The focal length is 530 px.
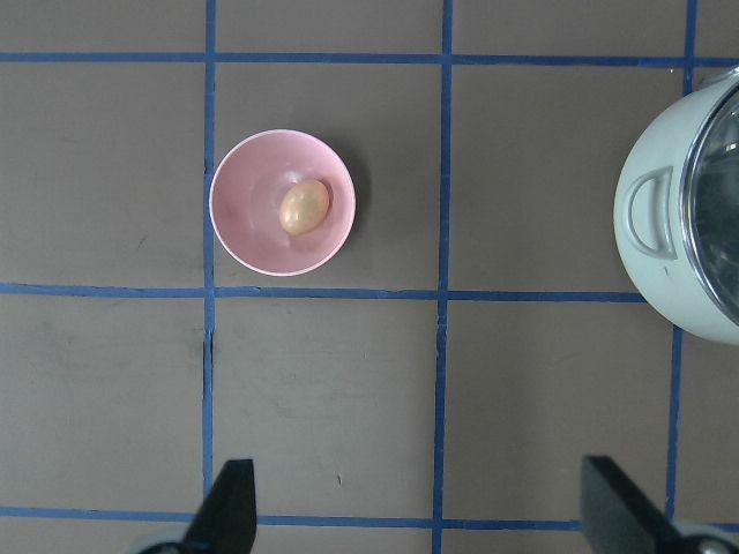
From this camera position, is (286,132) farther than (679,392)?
No

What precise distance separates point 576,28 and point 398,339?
36.0 cm

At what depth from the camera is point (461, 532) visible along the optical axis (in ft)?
1.81

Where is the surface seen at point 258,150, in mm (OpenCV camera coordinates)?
(-109, -118, 502)

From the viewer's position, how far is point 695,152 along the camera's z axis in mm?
404

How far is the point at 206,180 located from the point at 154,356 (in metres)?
0.19

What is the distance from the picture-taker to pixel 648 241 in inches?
17.38

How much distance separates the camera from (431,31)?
0.54 meters

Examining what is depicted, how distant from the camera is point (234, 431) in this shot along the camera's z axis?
1.811 feet

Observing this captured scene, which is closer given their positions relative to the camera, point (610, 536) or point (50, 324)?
point (610, 536)

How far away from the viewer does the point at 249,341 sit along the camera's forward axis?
0.55m

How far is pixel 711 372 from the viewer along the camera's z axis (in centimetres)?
54.1

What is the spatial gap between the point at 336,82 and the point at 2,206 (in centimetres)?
36.7

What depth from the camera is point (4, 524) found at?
560 mm

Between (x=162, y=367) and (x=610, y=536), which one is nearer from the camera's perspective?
(x=610, y=536)

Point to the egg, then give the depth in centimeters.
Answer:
(304,207), 51.1 centimeters

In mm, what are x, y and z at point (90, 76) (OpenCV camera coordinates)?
(-290, -204, 543)

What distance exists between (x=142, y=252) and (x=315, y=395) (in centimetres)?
23.1
